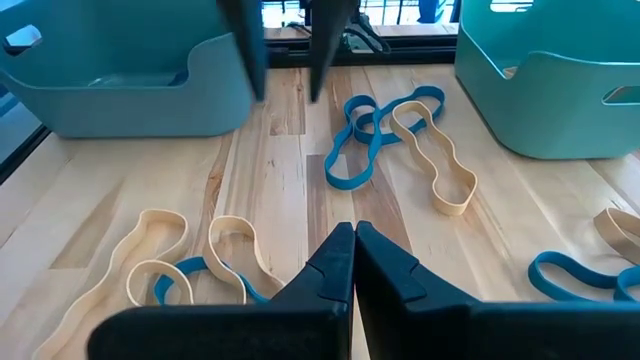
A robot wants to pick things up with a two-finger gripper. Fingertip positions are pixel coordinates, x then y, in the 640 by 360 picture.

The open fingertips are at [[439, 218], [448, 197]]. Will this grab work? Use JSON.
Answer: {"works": true}

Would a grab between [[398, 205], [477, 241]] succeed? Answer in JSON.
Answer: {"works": false, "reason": "misses"}

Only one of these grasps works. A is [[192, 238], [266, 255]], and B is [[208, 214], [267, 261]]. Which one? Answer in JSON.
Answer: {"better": "B", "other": "slips"}

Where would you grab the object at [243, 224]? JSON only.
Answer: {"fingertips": [[234, 239], [250, 214]]}

